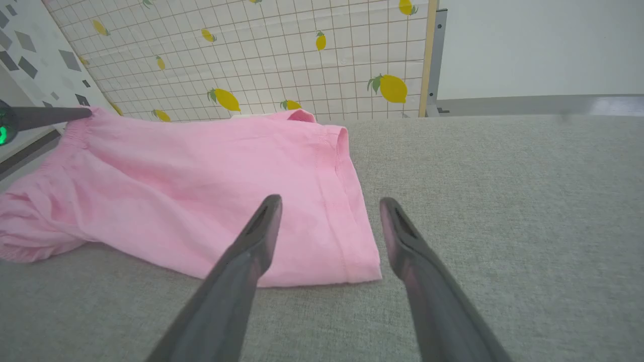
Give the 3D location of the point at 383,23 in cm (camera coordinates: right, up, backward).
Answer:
(16.4, 42.0, -65.7)

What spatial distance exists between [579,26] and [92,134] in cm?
112.0

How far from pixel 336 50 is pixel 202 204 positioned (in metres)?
0.681

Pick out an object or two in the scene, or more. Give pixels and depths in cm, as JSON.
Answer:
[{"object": "shorts", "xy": [302, 201], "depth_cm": 19.3}]

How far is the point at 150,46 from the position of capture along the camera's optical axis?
844 mm

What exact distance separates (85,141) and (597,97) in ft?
4.216

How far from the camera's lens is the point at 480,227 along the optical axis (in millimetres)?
167

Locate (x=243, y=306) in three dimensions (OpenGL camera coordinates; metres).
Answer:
(-0.022, -0.035, -0.068)

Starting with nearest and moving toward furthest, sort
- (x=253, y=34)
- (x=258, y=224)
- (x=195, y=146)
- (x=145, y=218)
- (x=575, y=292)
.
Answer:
(x=258, y=224), (x=575, y=292), (x=145, y=218), (x=195, y=146), (x=253, y=34)

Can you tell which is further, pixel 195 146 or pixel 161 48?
pixel 161 48

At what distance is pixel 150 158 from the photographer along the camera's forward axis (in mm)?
221

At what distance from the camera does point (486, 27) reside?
711 mm

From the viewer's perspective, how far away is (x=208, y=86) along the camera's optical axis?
903 mm

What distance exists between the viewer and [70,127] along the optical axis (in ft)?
0.819

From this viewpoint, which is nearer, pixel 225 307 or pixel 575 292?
pixel 225 307

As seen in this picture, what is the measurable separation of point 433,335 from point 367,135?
24.8cm

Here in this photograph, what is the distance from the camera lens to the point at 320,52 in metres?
0.742

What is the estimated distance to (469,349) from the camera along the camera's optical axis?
0.053m
